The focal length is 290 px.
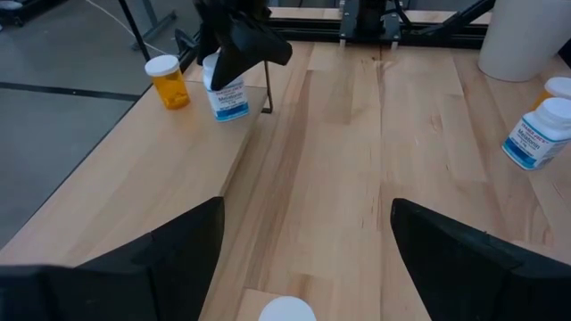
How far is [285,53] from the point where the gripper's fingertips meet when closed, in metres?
0.22

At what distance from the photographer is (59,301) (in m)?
0.04

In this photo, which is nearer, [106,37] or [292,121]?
[292,121]

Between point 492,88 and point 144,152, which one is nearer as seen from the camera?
point 144,152

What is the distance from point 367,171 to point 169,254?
0.35 meters

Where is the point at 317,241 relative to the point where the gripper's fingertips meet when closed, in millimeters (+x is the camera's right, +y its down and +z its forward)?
(24, 70, 221)

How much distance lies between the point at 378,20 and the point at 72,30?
11.005 ft

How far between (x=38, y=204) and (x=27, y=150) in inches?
19.55

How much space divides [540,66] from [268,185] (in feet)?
1.66

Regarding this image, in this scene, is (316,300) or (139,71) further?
(139,71)

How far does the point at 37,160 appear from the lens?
1.63 meters

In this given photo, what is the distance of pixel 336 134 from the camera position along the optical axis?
0.44m

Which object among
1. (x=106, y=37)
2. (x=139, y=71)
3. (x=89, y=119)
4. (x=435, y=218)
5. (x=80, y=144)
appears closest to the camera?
(x=435, y=218)

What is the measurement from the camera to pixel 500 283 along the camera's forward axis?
0.06 meters

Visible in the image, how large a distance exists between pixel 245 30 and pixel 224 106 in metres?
0.14

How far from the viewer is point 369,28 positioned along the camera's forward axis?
60.3 centimetres

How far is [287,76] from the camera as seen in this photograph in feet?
1.83

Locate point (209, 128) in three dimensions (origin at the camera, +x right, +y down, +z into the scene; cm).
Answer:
(-10.8, -4.8, 40.1)

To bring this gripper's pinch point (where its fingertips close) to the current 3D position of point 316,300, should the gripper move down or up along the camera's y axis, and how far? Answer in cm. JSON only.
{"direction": "down", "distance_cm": 11.9}

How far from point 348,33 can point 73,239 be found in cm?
58.9

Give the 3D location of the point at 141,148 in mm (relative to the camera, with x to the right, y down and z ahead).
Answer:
(-193, -19, 380)

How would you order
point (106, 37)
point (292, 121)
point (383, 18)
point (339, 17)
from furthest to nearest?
point (106, 37), point (339, 17), point (383, 18), point (292, 121)

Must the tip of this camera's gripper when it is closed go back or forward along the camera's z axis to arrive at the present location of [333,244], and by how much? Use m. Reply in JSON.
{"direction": "forward", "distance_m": 0.218}

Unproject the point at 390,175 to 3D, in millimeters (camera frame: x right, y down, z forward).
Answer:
(138, 16, 387)

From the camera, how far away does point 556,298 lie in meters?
0.05

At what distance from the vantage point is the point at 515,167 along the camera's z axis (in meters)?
0.39

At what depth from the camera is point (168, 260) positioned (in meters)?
0.06
